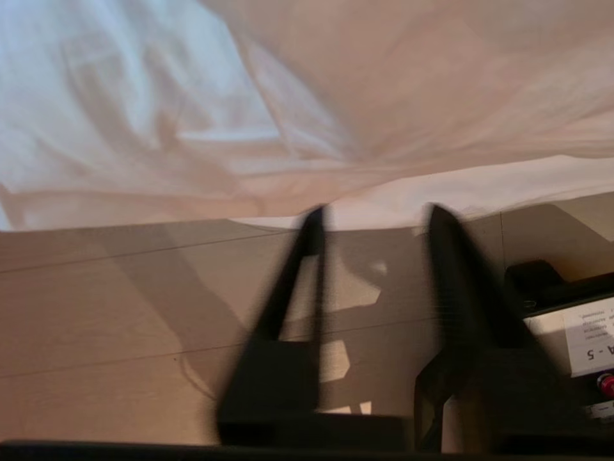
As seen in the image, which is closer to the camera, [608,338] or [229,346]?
[608,338]

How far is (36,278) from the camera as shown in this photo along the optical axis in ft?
2.46

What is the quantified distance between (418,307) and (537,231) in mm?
250

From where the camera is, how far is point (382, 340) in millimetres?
766

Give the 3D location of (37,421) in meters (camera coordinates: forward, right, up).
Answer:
(0.847, -0.523, -0.373)

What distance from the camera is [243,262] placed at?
2.395 feet

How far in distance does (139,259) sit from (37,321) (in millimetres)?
217

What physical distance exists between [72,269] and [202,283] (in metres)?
0.22

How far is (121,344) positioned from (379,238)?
0.50 m

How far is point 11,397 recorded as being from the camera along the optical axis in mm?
824

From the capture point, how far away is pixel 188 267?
0.74 m

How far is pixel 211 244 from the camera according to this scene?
0.73 m

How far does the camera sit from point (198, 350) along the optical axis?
2.530 ft

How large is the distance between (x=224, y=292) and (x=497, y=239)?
489mm

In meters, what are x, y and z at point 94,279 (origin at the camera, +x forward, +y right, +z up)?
(0.747, -0.362, -0.085)

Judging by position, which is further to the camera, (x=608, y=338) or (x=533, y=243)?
(x=533, y=243)

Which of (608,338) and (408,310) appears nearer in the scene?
(608,338)

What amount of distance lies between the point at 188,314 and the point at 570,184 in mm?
620

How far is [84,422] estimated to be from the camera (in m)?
0.85

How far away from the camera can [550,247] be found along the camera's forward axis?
0.71 metres

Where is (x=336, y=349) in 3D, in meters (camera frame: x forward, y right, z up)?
(0.775, 0.058, -0.224)
